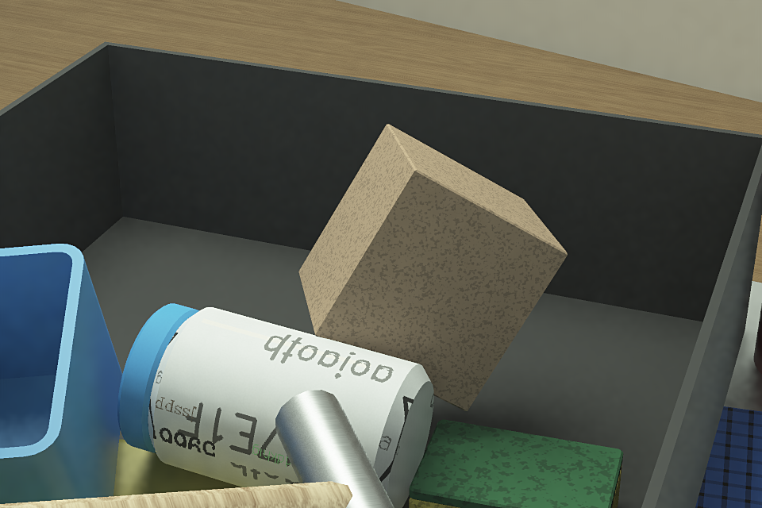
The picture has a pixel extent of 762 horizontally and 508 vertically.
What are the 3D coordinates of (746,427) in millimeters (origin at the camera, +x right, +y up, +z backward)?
(186, -88, -743)

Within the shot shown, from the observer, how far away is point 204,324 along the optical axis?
640 millimetres

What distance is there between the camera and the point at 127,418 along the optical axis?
0.638m

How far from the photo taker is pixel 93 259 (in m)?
0.890

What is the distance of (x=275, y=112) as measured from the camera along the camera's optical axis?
0.865m

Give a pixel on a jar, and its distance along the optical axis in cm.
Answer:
(239, 386), 61.9 cm

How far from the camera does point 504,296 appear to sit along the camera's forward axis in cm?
65.3

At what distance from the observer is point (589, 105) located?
10.279ft

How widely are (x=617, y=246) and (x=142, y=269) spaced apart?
0.283m

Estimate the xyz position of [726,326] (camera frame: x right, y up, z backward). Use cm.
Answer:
(16.1, -3.4, -67.9)

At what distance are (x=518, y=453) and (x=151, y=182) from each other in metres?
0.356

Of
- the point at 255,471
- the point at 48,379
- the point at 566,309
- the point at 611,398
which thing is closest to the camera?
the point at 255,471

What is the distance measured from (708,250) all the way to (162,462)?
327 mm

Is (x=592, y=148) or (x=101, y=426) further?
(x=592, y=148)

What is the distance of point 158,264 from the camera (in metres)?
0.885

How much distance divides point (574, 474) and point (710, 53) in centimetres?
265.7

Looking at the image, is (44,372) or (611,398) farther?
(611,398)

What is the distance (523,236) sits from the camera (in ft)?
2.115
